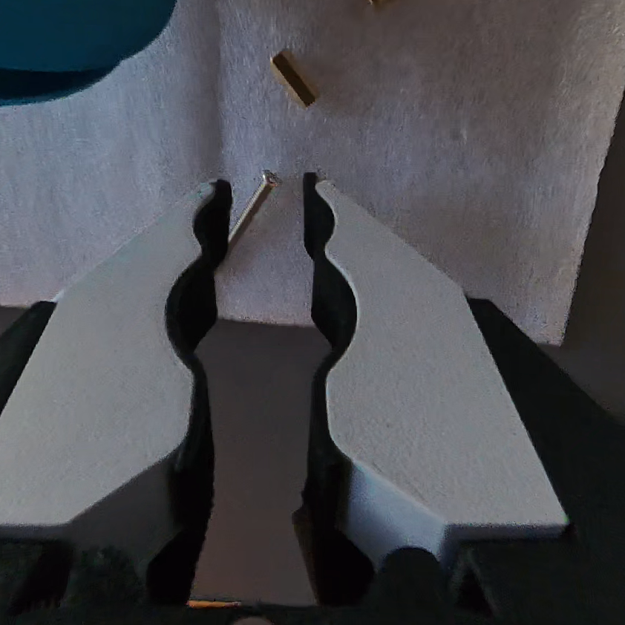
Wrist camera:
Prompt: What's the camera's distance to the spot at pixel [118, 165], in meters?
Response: It's roughly 0.162 m from the lens.

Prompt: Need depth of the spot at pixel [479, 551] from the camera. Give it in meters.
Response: Estimated at 0.067 m.

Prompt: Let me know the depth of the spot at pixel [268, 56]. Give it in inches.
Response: 5.9 in, roughly.

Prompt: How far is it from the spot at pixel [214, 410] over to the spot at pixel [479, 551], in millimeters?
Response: Just about 149 mm.

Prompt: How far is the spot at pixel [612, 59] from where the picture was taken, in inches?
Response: It's roughly 5.9 in from the lens.

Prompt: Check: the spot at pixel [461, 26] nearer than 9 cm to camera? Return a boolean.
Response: False

